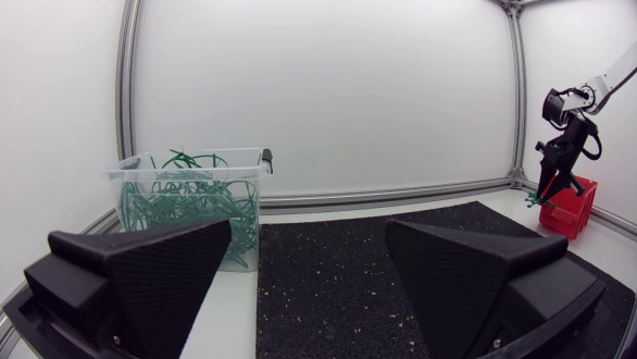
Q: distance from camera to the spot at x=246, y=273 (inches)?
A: 14.3 inches.
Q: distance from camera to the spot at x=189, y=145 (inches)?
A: 22.2 inches.
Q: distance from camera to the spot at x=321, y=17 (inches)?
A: 21.1 inches.
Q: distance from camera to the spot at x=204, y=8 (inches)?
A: 18.5 inches.
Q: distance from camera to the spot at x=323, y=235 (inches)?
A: 18.7 inches.
